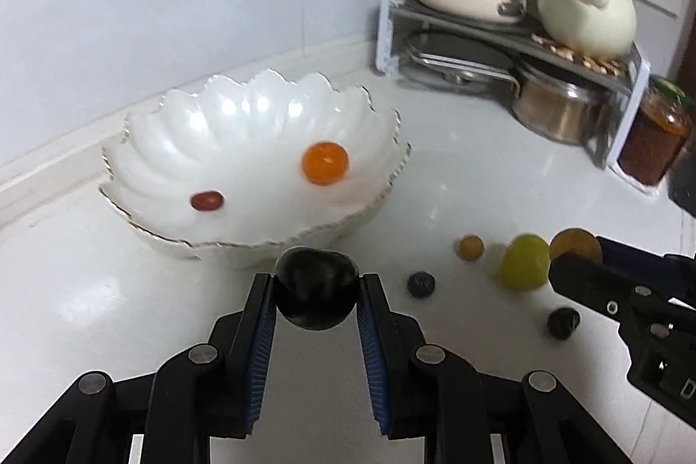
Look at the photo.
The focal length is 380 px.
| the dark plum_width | 27 millimetres |
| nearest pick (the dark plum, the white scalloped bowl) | The dark plum |
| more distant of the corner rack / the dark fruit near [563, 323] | The corner rack |
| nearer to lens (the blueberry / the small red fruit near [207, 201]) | The blueberry |
